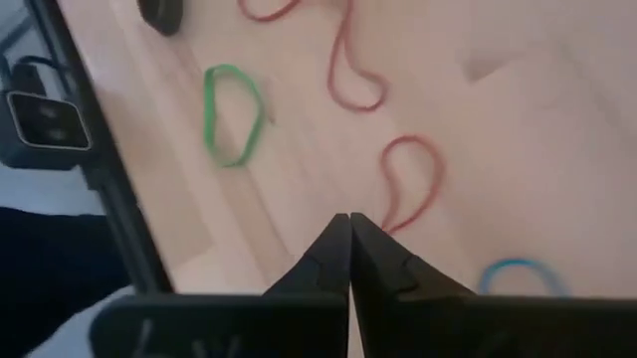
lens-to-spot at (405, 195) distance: 18.3 cm
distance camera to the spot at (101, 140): 24.6 cm
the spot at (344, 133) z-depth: 19.5 cm
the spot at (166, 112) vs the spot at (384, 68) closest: the spot at (384, 68)
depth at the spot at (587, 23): 16.0 cm
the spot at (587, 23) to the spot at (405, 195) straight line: 12.4 cm
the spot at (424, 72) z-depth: 18.3 cm
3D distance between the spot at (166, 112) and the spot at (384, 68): 15.7 cm
